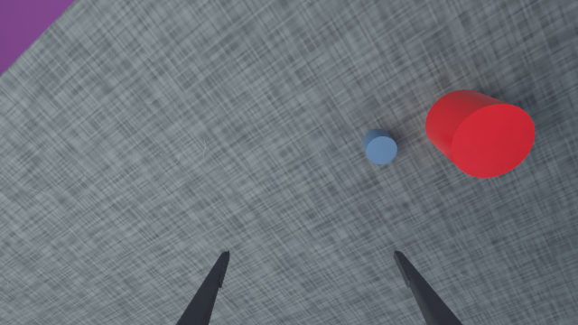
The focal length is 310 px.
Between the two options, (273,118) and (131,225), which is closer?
(273,118)

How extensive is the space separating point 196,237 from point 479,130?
262 millimetres

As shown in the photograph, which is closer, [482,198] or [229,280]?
[482,198]

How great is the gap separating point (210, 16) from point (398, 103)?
15.9 centimetres

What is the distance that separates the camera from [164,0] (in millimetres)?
231

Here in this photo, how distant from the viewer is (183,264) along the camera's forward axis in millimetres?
329

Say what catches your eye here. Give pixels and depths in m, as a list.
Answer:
- cylinder (480, 133): 0.201 m

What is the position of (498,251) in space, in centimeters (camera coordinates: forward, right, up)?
(29.5, 19.9, -8.4)

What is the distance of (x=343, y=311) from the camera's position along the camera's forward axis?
339 mm

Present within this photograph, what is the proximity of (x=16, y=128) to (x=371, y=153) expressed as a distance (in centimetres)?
31.3

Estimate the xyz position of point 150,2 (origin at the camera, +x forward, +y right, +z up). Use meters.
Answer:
(0.232, -0.103, 0.120)

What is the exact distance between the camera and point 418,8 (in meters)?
0.222

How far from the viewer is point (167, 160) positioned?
0.282 m

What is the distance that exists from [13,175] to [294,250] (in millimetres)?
282

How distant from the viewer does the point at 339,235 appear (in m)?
0.301

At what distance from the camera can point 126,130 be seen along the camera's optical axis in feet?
0.898

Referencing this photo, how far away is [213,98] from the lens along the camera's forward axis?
257 millimetres

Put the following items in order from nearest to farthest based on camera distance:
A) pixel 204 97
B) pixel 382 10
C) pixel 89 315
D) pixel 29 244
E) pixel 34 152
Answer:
pixel 382 10 → pixel 204 97 → pixel 34 152 → pixel 29 244 → pixel 89 315
